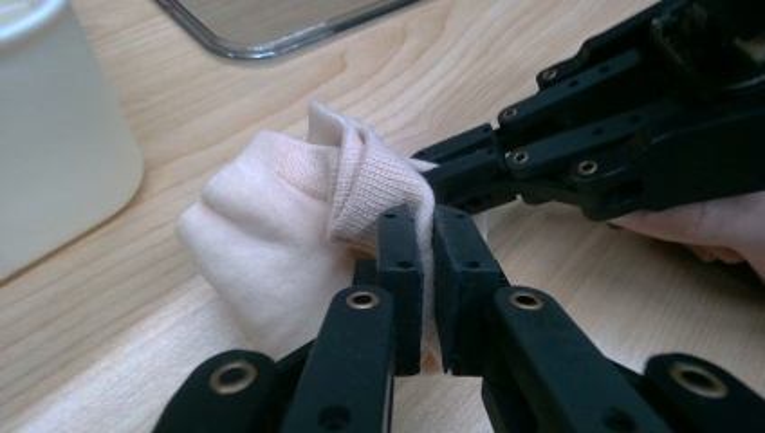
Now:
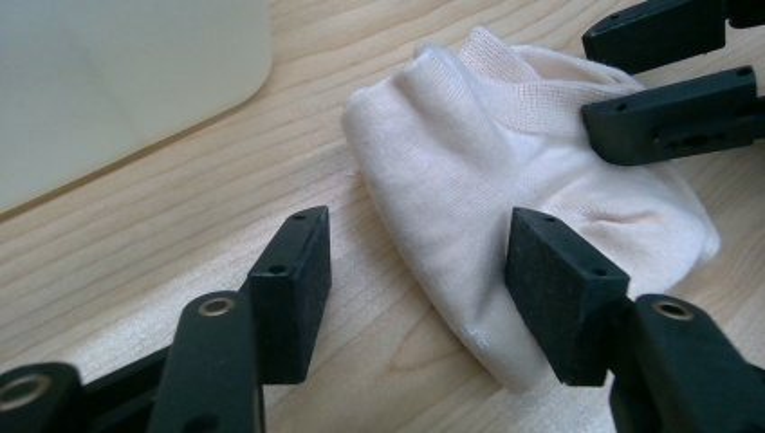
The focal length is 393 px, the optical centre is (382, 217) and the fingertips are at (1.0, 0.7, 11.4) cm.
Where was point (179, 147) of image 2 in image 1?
[55, 262]
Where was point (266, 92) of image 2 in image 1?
[141, 198]
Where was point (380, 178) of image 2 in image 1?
[211, 280]
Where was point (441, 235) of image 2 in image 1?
[268, 318]
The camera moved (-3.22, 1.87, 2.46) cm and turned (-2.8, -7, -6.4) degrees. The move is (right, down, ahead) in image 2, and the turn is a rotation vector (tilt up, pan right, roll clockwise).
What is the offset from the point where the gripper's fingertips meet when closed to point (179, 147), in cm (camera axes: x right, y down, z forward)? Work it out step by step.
Match in image 1: (55, 262)
Lens distortion: small
Without the rotation = (55, 262) rotated by (2.8, 7, 6.4) degrees = (128, 209)
Shift in y = 209 − 147 = 62 px
Pixels from centre = 209 − 217 = -8 px
Depth = (focal length × move down − pixels from centre × move ahead) / shift = (393 × 1.87 − (-8) × 2.46) / 62 = (734.91 − (-19.68)) / 62 = 754.59 / 62 = 12.2 cm
Right of the camera = (x − centre x) × depth / focal length = (179 − 382) × 12.2 / 393 = -6.3 cm
Down from the camera = (y − centre y) × depth / focal length = (147 − 217) × 12.2 / 393 = -2.2 cm
Offset = (right, down, depth) − fingertips = (-6.3, -2.2, 12.2) − (1.0, 0.7, 11.4) = (-7.3, -2.9, 0.8) cm
Between the fingers? no
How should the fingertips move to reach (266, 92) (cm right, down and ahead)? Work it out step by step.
Match in image 1: (141, 198)
Lens distortion: small
Without the rotation = (141, 198) rotated by (2.8, 7, 6.4) degrees = (206, 158)
Shift in y = 158 − 92 = 66 px
Pixels from centre = 158 − 217 = -59 px
Depth = (focal length × move down − pixels from centre × move ahead) / shift = (393 × 1.87 − (-59) × 2.46) / 66 = (734.91 − (-145.14)) / 66 = 880.05 / 66 = 13.3 cm
Right of the camera = (x − centre x) × depth / focal length = (266 − 382) × 13.3 / 393 = -3.9 cm
Down from the camera = (y − centre y) × depth / focal length = (92 − 217) × 13.3 / 393 = -4.2 cm
Offset = (right, down, depth) − fingertips = (-3.9, -4.2, 13.3) − (1.0, 0.7, 11.4) = (-4.9, -4.9, 1.9) cm
Between the fingers? no
